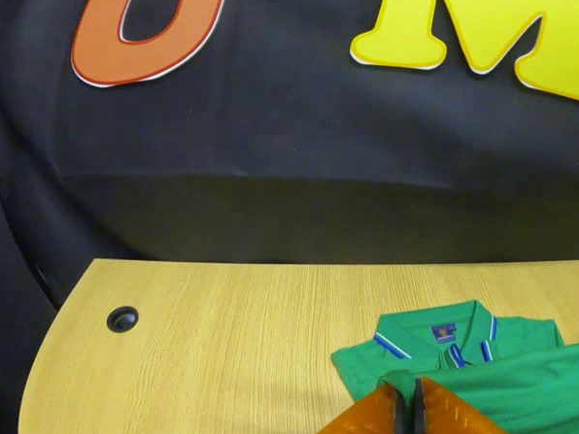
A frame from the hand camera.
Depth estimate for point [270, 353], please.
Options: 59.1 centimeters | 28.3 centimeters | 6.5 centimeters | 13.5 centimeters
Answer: 28.3 centimeters
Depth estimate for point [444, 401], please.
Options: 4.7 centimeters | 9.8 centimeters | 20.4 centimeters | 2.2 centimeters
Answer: 9.8 centimeters
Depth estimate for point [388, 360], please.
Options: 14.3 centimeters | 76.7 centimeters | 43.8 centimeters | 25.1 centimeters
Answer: 25.1 centimeters
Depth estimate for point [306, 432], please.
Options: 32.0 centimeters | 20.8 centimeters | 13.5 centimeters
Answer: 20.8 centimeters
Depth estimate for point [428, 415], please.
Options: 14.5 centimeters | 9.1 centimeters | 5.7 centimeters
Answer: 9.1 centimeters
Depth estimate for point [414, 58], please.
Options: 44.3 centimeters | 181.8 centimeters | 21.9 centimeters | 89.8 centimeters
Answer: 21.9 centimeters
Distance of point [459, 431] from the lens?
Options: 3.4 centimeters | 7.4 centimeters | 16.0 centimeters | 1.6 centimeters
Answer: 7.4 centimeters
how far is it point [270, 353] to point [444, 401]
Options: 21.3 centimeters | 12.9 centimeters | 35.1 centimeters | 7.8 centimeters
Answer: 21.3 centimeters
